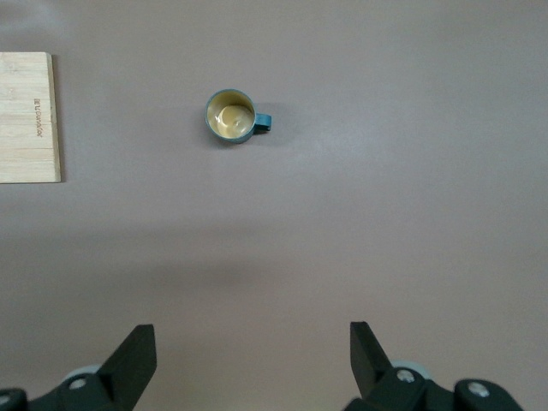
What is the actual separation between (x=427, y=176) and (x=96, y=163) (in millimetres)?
640

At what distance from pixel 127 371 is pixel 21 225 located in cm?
69.4

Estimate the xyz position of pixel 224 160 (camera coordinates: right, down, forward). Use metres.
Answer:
(-0.098, -0.089, 0.636)

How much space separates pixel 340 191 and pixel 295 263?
6.48 inches

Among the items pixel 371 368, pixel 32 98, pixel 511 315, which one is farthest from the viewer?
pixel 511 315

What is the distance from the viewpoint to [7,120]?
2.006 feet

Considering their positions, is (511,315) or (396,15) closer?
(396,15)

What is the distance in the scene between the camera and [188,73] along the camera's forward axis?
24.54 inches

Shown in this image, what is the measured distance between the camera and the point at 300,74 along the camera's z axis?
622mm

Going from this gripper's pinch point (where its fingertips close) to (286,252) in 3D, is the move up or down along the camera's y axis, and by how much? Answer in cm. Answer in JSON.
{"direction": "down", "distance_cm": 2.9}

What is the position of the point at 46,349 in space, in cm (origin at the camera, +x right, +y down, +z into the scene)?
(-46.8, 29.1, 66.9)

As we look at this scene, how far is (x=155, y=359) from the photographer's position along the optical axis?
160 millimetres

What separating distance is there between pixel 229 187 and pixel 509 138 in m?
0.546

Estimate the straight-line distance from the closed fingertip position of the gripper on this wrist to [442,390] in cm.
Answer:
8.7

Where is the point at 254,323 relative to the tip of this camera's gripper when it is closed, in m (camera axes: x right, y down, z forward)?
(-0.032, 0.173, 0.498)

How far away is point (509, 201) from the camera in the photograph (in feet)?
2.089

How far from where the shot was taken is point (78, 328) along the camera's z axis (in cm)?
66.5

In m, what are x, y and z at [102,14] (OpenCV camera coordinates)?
(-0.326, -0.362, 0.615)

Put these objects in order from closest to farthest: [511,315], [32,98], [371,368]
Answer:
[371,368]
[32,98]
[511,315]

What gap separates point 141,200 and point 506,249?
0.721m

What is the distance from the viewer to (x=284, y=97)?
0.625m

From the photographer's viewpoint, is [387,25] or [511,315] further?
[511,315]

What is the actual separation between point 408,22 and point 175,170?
51.9 cm

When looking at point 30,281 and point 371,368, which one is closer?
point 371,368

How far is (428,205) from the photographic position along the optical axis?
63.9 cm

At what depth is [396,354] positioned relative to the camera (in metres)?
0.664

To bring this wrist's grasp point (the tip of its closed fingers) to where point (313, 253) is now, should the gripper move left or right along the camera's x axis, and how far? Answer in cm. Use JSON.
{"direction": "right", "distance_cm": 8.4}
